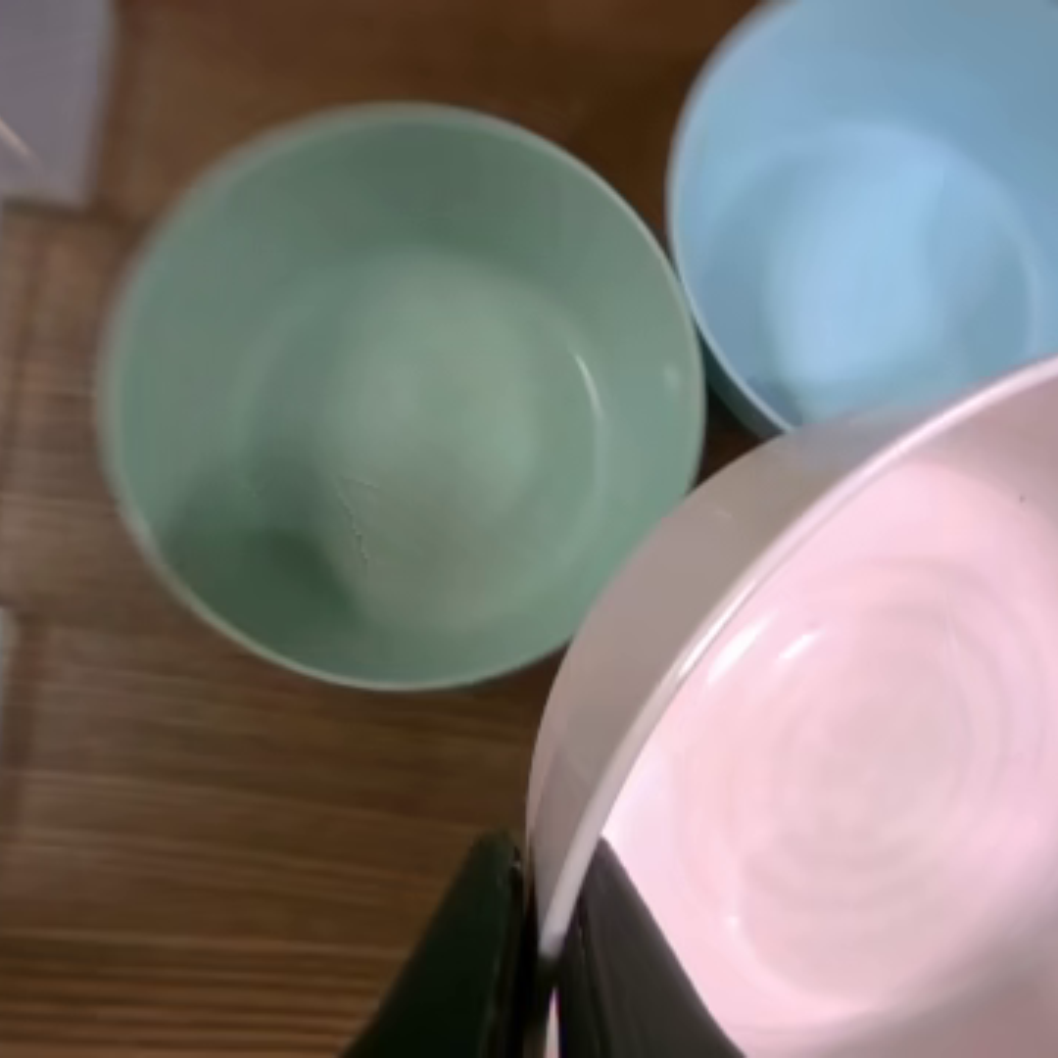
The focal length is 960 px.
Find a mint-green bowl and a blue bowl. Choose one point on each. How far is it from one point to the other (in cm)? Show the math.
Mint-green bowl: at (401, 401), depth ≈ 23.7 cm
Blue bowl: at (941, 221), depth ≈ 25.3 cm
Offset in the image plane ≈ 15.0 cm
Depth offset = 25.3 - 23.7 = 1.6 cm
Distance = √(offset in the image plane² + depth offset²) = √(15.0² + 1.6²) = 15.1 cm
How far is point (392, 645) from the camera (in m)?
0.225
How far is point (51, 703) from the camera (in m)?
0.222
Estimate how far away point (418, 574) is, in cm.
23.2
